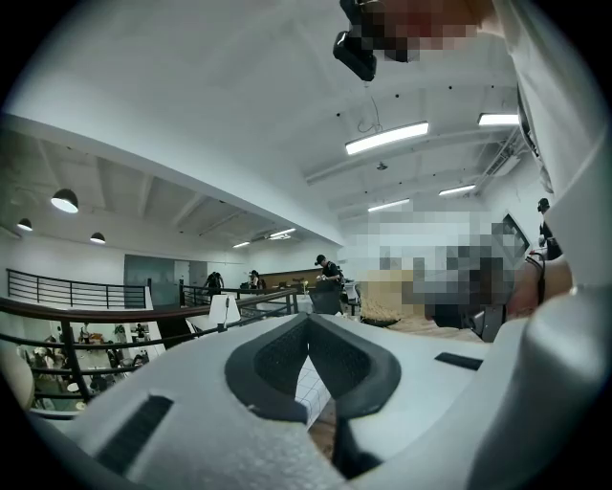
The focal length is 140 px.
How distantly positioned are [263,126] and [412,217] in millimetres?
4344

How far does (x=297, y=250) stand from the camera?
4763mm

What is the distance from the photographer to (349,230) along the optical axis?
14.228 feet

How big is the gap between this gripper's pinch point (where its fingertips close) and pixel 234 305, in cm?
80.8

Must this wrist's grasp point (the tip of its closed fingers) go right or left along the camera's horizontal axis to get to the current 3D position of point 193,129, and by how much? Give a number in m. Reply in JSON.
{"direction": "left", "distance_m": 0.841}

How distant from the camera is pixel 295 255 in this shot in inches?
187.33

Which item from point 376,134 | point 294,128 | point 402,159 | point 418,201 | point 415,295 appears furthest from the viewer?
point 418,201

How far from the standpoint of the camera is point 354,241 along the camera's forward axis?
4234 millimetres

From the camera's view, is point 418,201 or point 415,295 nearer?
point 415,295

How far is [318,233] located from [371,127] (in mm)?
1996

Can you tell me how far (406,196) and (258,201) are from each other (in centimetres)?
404.7

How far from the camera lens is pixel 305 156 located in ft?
7.333

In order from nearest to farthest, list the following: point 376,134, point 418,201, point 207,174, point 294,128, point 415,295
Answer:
point 415,295 → point 207,174 → point 376,134 → point 294,128 → point 418,201

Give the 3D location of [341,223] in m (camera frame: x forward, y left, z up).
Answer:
(4.453, -1.165, 0.663)

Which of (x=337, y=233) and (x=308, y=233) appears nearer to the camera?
(x=308, y=233)

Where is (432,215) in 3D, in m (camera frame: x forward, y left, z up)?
(3.398, -3.775, 0.846)

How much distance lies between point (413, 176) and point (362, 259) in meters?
2.589

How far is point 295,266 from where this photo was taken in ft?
15.379

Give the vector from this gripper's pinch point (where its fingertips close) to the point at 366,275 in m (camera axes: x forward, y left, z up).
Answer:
(0.072, -0.075, 0.012)

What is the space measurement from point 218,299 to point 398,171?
3684 millimetres

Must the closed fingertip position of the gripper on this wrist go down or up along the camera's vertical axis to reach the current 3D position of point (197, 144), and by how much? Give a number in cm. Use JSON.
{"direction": "up", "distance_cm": 80.0}

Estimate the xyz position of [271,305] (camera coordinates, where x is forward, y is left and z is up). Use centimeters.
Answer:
(222.7, 55.8, -101.1)

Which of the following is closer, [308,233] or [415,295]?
[415,295]

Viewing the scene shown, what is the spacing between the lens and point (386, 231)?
3925mm

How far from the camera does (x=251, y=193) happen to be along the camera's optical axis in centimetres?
131.3

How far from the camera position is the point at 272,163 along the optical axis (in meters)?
1.645

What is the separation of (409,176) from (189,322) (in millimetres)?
6718
